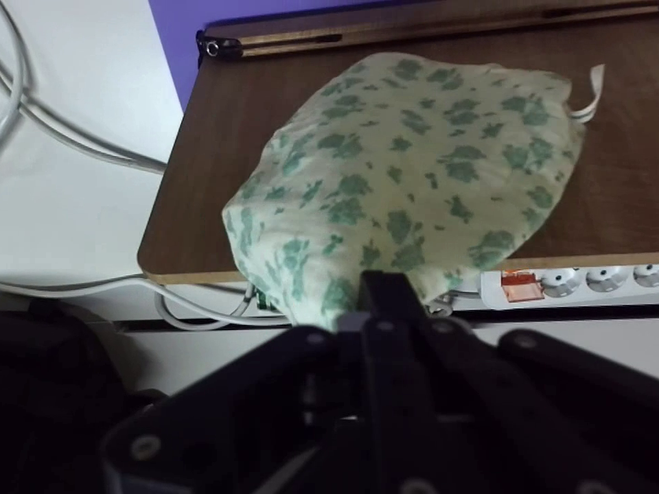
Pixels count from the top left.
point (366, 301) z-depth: 153 mm
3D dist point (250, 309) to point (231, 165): 289 mm
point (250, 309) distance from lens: 595 mm
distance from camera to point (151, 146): 511 mm
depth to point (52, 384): 569 mm
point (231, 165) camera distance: 339 mm
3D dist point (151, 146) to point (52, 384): 306 mm
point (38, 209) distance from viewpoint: 552 mm
